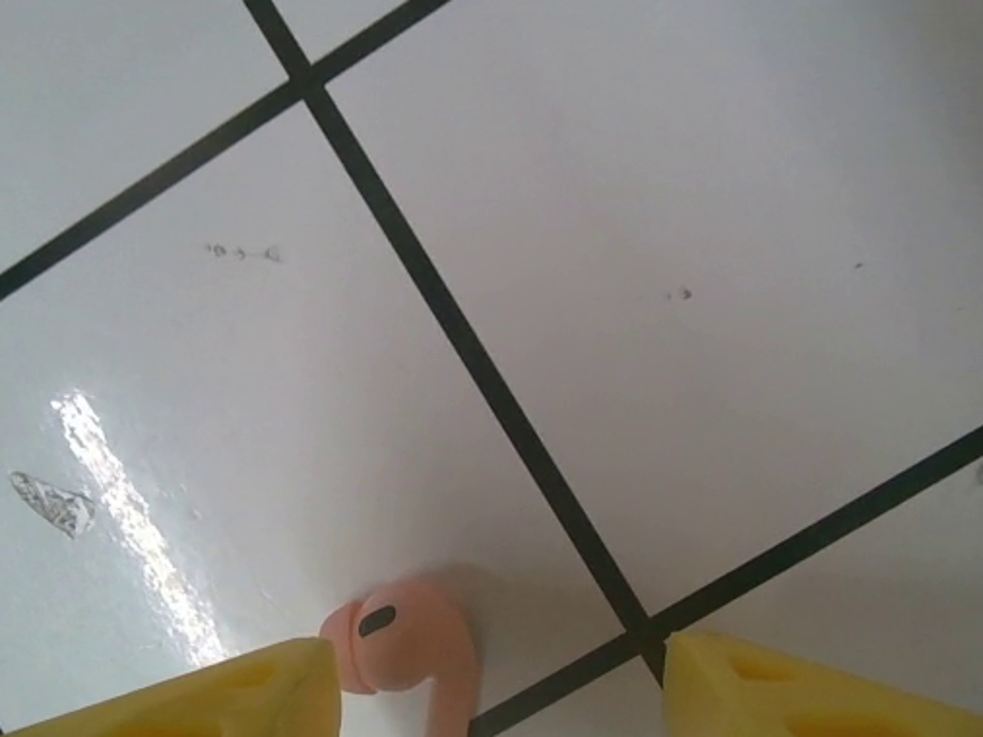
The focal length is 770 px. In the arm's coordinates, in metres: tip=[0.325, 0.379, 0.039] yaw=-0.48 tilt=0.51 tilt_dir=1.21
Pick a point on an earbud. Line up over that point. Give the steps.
Earbud: pixel (404, 637)
Going straight down, the gripper lands at: (510, 626)
Error right in the image ≈ -0.016 m
Error up in the image ≈ 0.000 m
Image right, in the arm's axes = (cos(yaw), sin(yaw)) = (cos(-0.48), sin(-0.48)) = (0.887, -0.462)
Image up, in the arm's axes = (-sin(yaw), cos(yaw)) = (0.462, 0.887)
Move = error right × image right + error up × image up = -0.016 × (0.887, -0.462) + 0.000 × (0.462, 0.887) = (-0.014, 0.007) m
Target = tip + move = (0.325, 0.379) + (-0.014, 0.007) = (0.311, 0.386) m
Length of the move = √((-0.014)² + 0.007²) = 0.016 m
Lined up already (within 0.02 m)? 0.016 < 0.02, so yes
